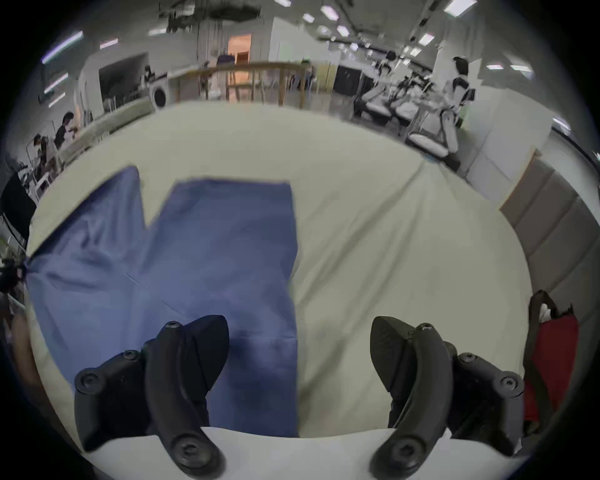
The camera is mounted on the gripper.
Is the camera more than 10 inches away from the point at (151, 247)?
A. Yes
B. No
B.
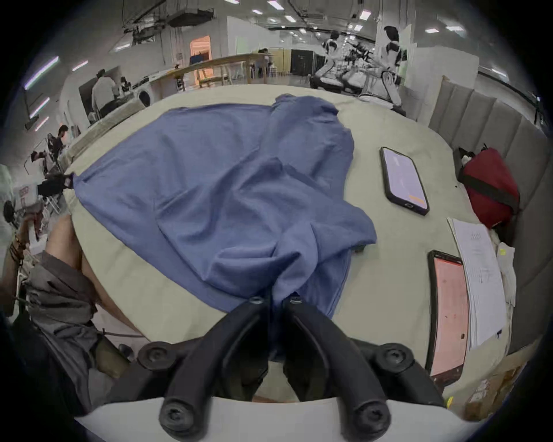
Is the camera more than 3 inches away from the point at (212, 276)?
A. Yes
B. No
A.
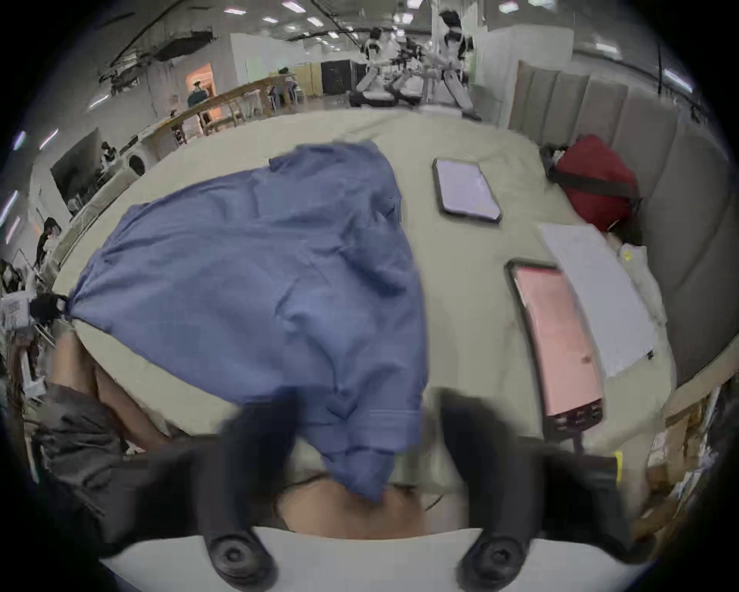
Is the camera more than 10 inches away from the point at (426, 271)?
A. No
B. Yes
A.
